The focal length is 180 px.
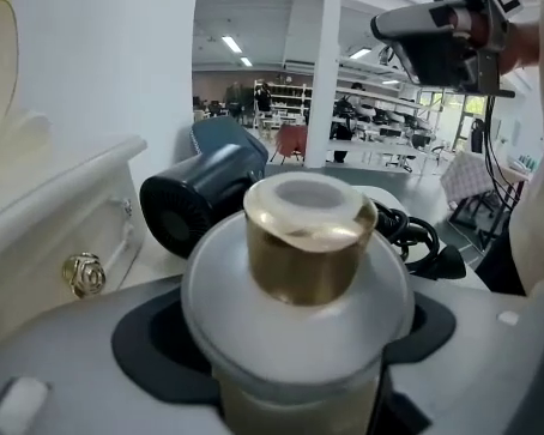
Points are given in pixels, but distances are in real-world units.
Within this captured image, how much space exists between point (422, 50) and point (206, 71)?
18.568 ft

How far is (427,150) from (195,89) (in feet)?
18.966

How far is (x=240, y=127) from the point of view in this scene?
675mm

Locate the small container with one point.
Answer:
(303, 241)

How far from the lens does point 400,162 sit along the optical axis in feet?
9.943

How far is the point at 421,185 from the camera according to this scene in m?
2.227

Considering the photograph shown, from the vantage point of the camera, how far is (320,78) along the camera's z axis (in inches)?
68.40

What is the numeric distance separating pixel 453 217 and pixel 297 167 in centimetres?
211.8

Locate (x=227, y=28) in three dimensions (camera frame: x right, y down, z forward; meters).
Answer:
(-0.980, -3.607, 2.323)

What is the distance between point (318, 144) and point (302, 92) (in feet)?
8.960

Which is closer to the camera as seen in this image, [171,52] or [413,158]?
[171,52]

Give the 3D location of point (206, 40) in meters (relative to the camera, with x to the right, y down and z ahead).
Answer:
(-1.541, -3.771, 2.701)

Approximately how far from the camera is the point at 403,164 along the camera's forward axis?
3.023m

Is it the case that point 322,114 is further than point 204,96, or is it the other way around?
point 204,96

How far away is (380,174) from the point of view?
2.516m

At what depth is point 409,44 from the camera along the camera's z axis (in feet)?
0.345

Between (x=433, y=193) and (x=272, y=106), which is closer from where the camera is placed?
(x=433, y=193)

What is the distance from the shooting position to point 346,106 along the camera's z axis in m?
2.084
